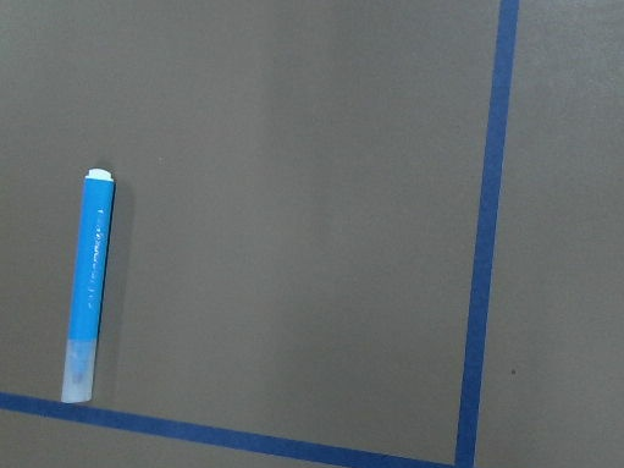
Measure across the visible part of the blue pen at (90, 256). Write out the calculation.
Physical size ≈ 13.5 cm
Endpoints: (75, 401), (100, 169)
Apparent size = √((100 - 75)² + (401 - 169)²) = 233 px
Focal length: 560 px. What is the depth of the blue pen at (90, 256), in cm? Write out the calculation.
Depth = focal length × physical size / apparent size = 560 × 13.5 / 233 = 32.4 cm
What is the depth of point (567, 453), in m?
0.287
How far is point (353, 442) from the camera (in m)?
0.304
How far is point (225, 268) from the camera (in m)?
0.323
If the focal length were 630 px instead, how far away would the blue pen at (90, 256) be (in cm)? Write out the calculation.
Depth = focal length × physical size / apparent size = 630 × 13.5 / 233 = 36.5 cm
